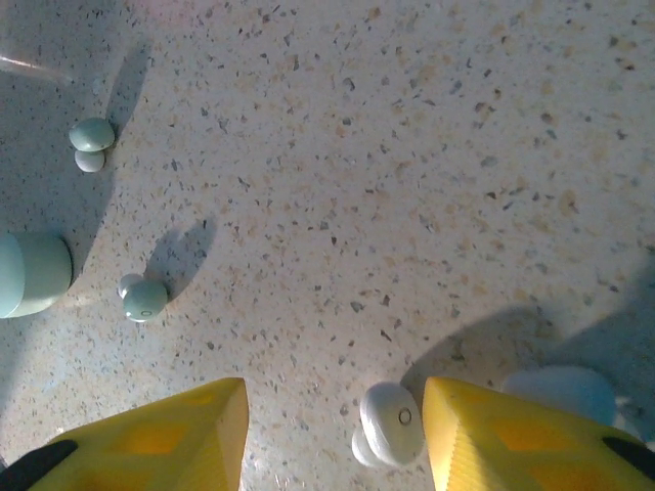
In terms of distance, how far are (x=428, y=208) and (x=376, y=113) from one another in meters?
0.031

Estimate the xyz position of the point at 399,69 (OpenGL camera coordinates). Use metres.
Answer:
(0.019, 0.049, -0.107)

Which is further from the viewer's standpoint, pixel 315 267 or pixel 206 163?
pixel 206 163

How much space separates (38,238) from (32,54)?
108 mm

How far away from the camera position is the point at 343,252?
0.122 meters

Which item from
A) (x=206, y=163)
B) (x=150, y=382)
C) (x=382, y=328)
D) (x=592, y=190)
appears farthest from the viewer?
(x=150, y=382)

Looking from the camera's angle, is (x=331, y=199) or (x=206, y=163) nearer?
(x=331, y=199)

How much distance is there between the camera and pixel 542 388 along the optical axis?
0.087m

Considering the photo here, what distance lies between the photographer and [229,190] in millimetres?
146

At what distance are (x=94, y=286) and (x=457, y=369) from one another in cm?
18.6

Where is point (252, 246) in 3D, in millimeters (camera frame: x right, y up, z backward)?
(-27, 1, -142)

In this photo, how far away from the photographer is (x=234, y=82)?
141 millimetres

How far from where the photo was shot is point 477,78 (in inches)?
3.81

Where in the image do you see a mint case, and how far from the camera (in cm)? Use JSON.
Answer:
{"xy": [31, 274], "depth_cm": 19.9}

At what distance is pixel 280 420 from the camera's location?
0.141 metres

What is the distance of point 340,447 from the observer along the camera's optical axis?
128 millimetres

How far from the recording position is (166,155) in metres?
0.165

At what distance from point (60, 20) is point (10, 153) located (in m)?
0.099
